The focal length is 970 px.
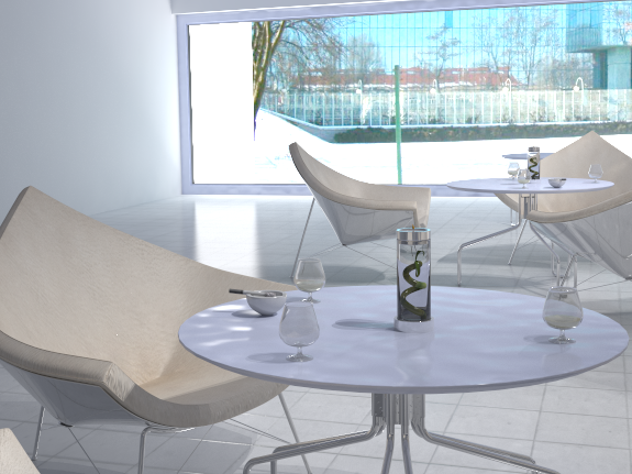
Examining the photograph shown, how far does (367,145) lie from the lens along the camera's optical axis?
12.0 metres

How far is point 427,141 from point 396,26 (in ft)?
4.64

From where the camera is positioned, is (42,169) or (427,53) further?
(427,53)

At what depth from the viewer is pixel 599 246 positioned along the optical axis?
4078 millimetres

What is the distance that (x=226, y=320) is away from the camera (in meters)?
1.92

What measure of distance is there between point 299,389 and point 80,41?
6.21 meters

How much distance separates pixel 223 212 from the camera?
29.3 ft

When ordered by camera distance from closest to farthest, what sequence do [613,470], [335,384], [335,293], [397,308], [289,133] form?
[335,384]
[397,308]
[335,293]
[613,470]
[289,133]

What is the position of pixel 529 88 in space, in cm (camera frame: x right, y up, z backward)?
(244, 171, -1137)

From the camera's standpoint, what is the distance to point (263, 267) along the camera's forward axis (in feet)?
19.1

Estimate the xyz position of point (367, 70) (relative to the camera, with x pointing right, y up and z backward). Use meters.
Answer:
(0.62, 2.01, -11.85)

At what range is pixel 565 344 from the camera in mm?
1708

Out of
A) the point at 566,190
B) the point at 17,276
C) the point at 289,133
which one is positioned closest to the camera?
the point at 17,276

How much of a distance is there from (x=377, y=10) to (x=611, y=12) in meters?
2.80

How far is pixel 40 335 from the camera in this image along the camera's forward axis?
7.57 feet

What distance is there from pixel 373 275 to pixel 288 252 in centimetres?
105

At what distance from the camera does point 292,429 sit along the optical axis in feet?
8.20

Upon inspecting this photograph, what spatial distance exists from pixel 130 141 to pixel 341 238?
5021 mm

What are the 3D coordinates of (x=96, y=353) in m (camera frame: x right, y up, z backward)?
(-0.56, -0.30, -2.45)

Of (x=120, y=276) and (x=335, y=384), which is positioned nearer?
(x=335, y=384)

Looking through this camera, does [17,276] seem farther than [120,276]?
No

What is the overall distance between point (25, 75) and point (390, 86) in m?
5.16

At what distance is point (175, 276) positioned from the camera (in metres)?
2.69
